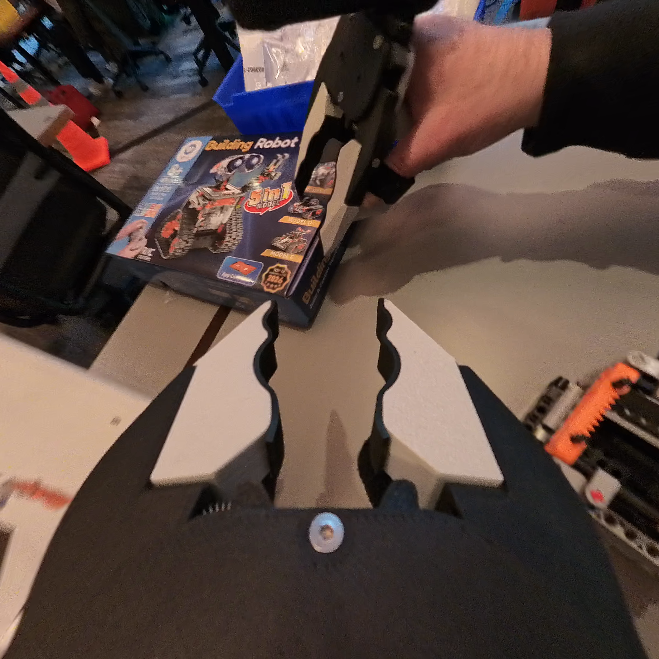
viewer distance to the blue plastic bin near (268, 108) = 36.3cm
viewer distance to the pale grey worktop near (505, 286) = 26.5cm
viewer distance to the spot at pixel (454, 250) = 29.6cm
